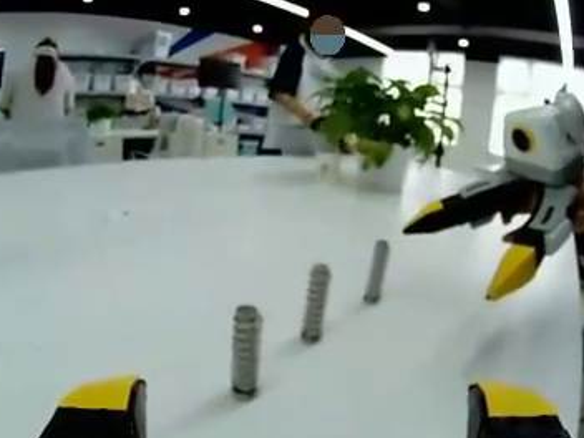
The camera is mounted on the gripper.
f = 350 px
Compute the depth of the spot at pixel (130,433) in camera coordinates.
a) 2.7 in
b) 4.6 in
a)
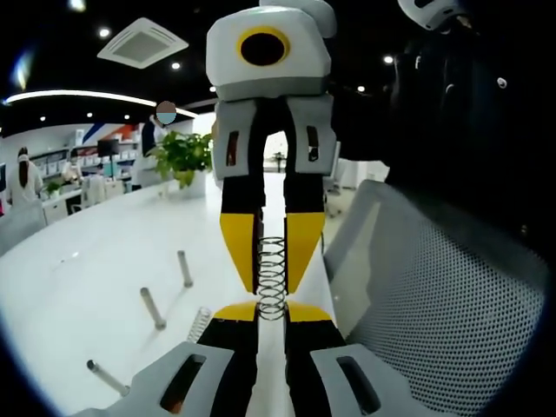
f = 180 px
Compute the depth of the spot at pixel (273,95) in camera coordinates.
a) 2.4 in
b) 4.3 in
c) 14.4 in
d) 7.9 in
b)
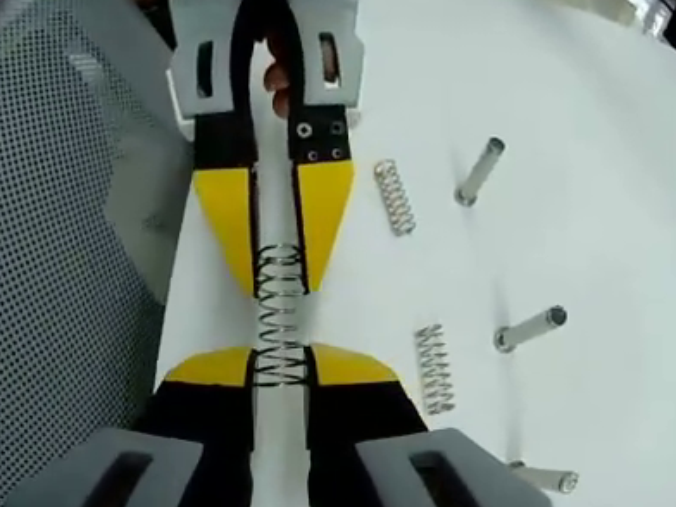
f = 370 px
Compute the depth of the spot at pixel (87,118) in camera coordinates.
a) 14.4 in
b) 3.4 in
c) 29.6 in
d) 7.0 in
d)
